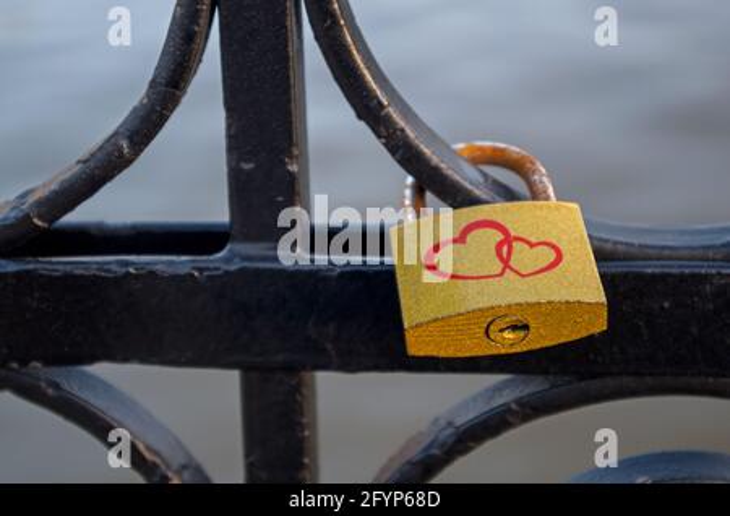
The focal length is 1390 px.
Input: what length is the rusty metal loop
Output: About 3.7 cm.
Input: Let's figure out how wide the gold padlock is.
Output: About 5.1 cm.
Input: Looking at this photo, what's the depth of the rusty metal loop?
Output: About 39.4 cm.
